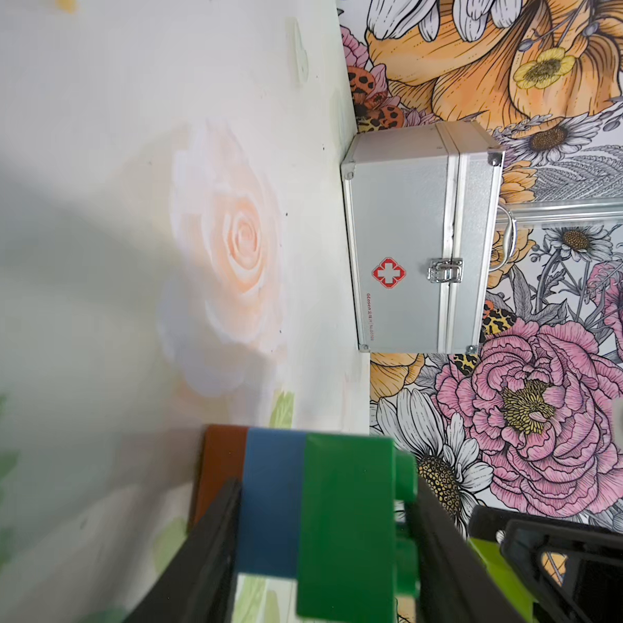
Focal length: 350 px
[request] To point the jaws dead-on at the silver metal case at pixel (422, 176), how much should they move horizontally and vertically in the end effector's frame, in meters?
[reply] 0.10 to the right and 0.03 up
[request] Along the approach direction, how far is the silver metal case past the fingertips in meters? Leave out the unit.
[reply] 0.32
